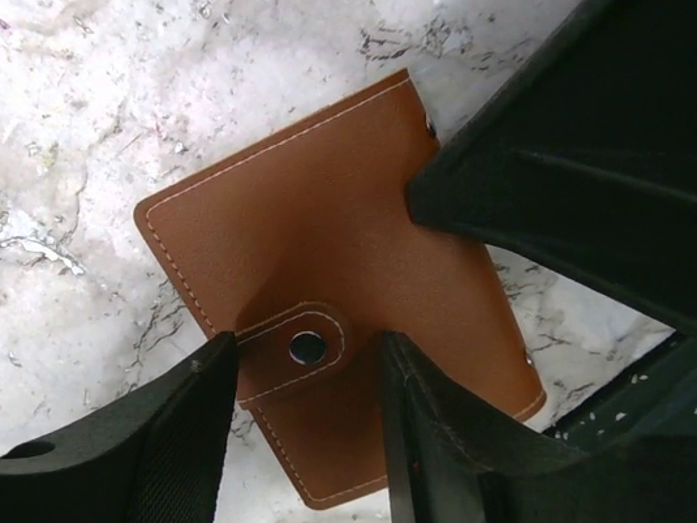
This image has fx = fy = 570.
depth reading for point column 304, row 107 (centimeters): 15.3
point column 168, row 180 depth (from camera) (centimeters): 15.6
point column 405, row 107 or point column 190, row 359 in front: point column 190, row 359
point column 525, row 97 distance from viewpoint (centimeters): 10.5
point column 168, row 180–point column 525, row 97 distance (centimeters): 9.8
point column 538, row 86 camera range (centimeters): 10.3
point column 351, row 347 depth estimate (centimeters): 15.5
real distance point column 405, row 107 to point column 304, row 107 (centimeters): 2.8
